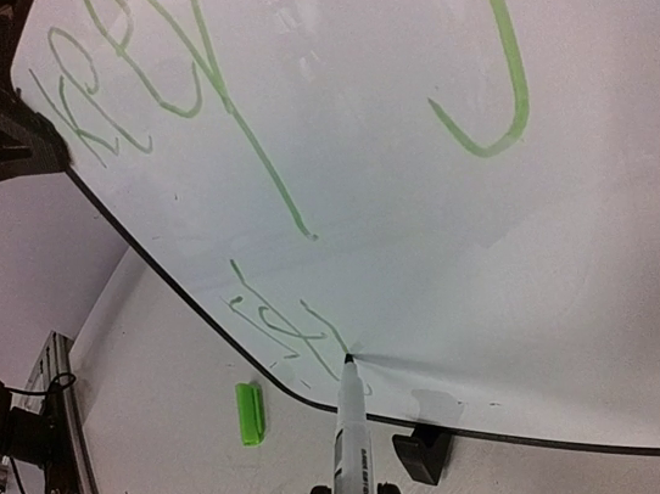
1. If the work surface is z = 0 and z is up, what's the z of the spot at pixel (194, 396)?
Its height is 0.0 inches.
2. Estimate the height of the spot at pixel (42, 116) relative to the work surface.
It's 7.6 inches up.
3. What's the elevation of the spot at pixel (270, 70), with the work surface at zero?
Its height is 6.4 inches.
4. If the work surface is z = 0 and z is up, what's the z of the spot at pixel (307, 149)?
Its height is 5.7 inches.
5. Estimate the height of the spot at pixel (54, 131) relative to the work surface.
It's 7.3 inches up.
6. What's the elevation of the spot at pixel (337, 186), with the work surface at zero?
Its height is 5.4 inches.
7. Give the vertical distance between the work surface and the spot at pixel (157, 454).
It's 0.0 inches up.
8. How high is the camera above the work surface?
The camera is at 7.3 inches.
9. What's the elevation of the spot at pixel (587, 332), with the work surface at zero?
Its height is 3.6 inches.
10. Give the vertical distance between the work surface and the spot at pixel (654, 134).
Its height is 5.4 inches.
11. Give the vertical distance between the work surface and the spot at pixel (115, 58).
Its height is 7.2 inches.
